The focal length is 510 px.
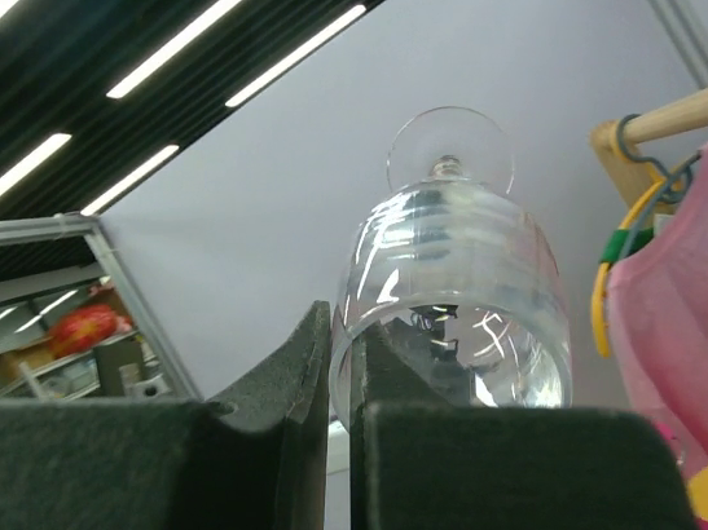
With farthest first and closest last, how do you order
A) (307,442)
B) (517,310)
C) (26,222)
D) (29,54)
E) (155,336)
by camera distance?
(29,54), (155,336), (26,222), (517,310), (307,442)

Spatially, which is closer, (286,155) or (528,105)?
(528,105)

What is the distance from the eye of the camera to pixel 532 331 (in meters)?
0.127

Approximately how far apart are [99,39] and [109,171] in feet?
4.651

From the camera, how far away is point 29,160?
2853 millimetres

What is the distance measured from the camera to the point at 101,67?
2438mm

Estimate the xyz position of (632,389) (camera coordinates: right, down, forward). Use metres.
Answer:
(0.285, 0.128, 0.507)

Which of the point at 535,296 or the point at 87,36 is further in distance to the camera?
the point at 87,36

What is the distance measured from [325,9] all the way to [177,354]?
269.3cm

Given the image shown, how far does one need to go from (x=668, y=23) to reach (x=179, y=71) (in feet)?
8.900

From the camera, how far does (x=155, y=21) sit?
234.4cm

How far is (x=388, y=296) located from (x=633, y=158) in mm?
541

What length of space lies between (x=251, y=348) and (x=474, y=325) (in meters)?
0.851

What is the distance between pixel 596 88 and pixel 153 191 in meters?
0.785

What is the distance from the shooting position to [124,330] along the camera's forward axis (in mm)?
4208

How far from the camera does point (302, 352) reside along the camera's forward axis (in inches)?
4.10

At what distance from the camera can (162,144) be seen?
11.630ft

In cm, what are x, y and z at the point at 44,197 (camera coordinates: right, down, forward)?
(-204.2, -45.0, 333.6)

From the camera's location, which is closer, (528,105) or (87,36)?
(528,105)

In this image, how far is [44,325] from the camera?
13.691 feet

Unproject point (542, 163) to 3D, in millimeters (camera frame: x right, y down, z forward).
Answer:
(295, -158, 770)

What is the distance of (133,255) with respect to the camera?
98.9 centimetres

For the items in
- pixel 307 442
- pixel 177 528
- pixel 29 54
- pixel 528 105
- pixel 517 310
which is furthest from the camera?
pixel 29 54
